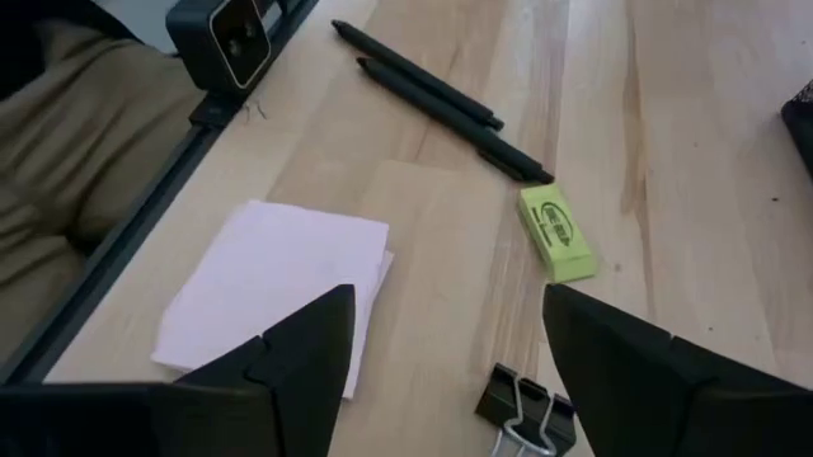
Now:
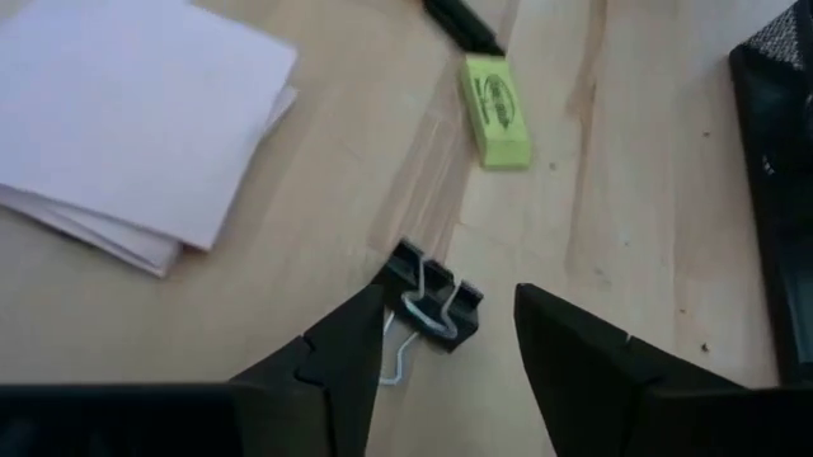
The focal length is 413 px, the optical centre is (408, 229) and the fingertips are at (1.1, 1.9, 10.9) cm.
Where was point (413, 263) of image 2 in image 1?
[510, 385]
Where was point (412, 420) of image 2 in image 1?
out of view
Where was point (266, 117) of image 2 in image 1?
[375, 280]
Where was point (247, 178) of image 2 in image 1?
[369, 333]
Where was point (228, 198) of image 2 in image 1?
[359, 355]
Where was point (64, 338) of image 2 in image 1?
out of view
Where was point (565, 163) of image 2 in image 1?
[630, 261]
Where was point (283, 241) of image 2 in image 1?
[404, 380]
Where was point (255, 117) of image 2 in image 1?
[369, 286]
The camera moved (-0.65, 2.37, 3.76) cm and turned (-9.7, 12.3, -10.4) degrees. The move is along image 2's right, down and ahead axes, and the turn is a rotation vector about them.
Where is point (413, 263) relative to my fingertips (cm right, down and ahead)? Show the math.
In image 1: (510, 385)
Lens distortion: small
Without the rotation = (510, 385) rotated by (9.7, -12.3, 10.4) degrees = (396, 314)
Disparity in y = 314 - 263 = 51 px
Pixels from centre = 314 - 229 = 85 px
Depth = (focal length * move down - pixels from centre * move ahead) / disparity = (413 * 2.37 - 85 * 3.76) / 51 = (978.81 - 319.6) / 51 = 659.21 / 51 = 12.9 cm
Right of the camera = (x - centre x) * depth / focal length = (413 - 408) * 12.9 / 413 = 0.2 cm
Down from the camera = (y - centre y) * depth / focal length = (263 - 229) * 12.9 / 413 = 1.1 cm
Offset = (right, down, depth) - fingertips = (0.2, 1.1, 12.9) - (1.1, 1.9, 10.9) = (-0.9, -0.8, 2.0) cm
If I closed now, would that point be between the fingertips? no
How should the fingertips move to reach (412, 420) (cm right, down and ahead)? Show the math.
In image 1: out of view, so can't triangulate
Depth by eye ≈ 11.9 cm
Right of the camera = (x - centre x) * depth / focal length = (412 - 408) * 11.9 / 413 = 0.1 cm
Down from the camera = (y - centre y) * depth / focal length = (420 - 229) * 11.9 / 413 = 5.5 cm
Offset = (right, down, depth) - fingertips = (0.1, 5.5, 11.9) - (1.1, 1.9, 10.9) = (-1.0, 3.6, 1.0) cm
If I closed now, would that point be between the fingertips? no
